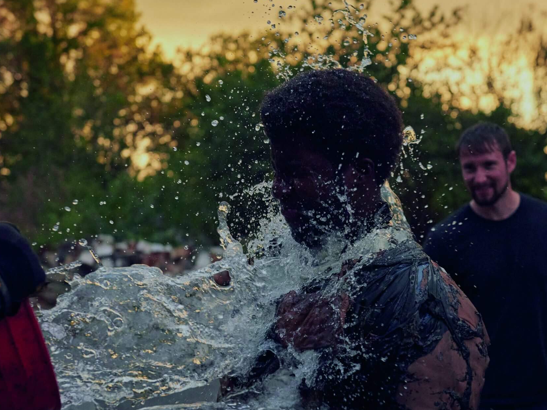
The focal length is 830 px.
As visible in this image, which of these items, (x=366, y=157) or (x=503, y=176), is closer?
(x=366, y=157)

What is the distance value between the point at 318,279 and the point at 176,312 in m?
0.53

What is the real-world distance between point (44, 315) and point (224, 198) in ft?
1.92

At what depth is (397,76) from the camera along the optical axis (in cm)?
401

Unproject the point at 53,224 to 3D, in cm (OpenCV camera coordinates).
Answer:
(-219, 19, 833)

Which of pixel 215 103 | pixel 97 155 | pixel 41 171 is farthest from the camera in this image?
pixel 41 171

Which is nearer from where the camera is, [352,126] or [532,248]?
[352,126]

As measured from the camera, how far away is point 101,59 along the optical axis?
24.3 metres

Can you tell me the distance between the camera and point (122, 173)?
680 centimetres

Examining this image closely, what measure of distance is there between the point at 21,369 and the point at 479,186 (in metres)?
2.26

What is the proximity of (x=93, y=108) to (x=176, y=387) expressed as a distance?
8.54 meters

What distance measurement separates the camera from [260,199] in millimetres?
2142

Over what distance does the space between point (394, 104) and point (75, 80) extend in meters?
14.2

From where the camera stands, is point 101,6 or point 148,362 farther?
point 101,6

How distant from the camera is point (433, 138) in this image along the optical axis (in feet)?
24.2

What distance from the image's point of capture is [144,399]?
2.01 metres

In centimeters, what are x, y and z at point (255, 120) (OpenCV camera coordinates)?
(-5, -22, 213)

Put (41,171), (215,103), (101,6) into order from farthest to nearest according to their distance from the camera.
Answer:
(101,6) → (41,171) → (215,103)

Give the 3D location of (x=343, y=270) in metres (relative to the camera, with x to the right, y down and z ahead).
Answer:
(0.14, 0.13, 1.69)

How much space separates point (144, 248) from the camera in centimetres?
959

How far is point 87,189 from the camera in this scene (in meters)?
7.99

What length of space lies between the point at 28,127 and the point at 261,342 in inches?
569

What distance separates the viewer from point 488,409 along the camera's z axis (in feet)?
10.9
